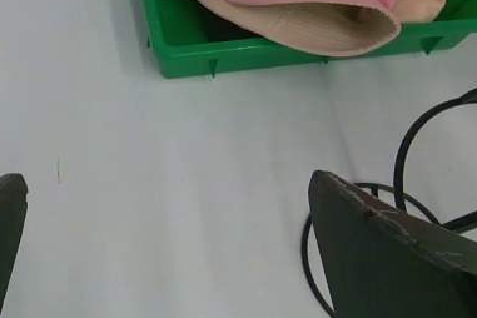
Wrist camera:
How far forward must the end effector still travel before its fingertips draw level with the brim at x=338, y=28? Give it in millimeters. No need to be exact. Don't use digits. -> Two hundred sixty-eight millimetres
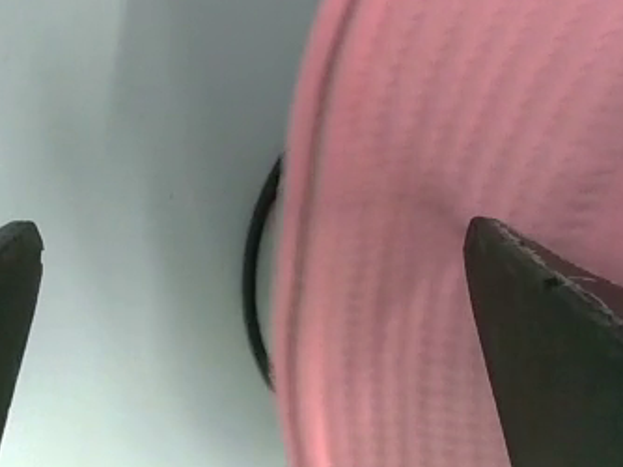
How far forward must the end effector still travel before its fingertips draw level with the pink hat at x=579, y=42? Give it in millimeters. No need to be exact. Don't use digits. -> Twenty-four millimetres
